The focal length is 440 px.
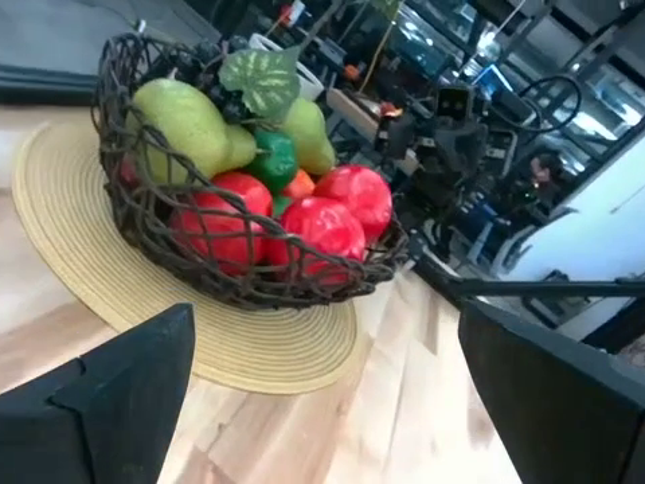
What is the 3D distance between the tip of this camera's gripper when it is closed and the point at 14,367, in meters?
0.198

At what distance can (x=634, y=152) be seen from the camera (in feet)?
16.304

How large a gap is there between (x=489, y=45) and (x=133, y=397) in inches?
234.78

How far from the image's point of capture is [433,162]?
1.974ft

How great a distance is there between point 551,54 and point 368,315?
5.693 meters

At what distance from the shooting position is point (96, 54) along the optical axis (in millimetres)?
2928

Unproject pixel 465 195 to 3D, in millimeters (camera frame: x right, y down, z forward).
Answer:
(223, -73, 706)

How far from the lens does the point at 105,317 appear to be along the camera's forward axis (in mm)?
272

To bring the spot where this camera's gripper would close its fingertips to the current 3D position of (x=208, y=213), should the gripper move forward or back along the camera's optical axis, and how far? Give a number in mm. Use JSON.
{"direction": "forward", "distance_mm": 155}

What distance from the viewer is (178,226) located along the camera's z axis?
0.961 ft

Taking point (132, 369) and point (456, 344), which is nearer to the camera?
point (132, 369)

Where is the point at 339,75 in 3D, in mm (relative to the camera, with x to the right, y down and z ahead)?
(164, -1712, 4535)

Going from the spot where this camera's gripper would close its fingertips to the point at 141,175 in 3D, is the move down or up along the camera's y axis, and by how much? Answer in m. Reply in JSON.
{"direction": "up", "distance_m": 0.063}

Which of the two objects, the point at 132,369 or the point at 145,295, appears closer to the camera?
the point at 132,369

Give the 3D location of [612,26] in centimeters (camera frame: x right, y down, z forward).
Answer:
(314.6, -235.4, 500.7)

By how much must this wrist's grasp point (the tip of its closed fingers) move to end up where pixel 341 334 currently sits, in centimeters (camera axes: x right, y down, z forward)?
(1.8, 7.5, 34.2)

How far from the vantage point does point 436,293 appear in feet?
2.517

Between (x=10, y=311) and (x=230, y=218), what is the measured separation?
13.7 centimetres

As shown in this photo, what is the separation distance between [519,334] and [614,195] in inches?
233.24

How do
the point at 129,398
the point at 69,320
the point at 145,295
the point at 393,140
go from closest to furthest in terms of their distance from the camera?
the point at 129,398, the point at 69,320, the point at 145,295, the point at 393,140

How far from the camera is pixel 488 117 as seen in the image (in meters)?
0.612

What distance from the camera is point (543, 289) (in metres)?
0.746

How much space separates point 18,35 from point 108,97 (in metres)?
2.895

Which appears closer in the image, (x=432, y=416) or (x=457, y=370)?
(x=432, y=416)

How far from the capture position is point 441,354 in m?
0.586

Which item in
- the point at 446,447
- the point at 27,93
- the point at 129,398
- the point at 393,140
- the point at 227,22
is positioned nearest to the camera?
the point at 129,398

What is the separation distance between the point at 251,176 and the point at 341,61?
4.541 meters
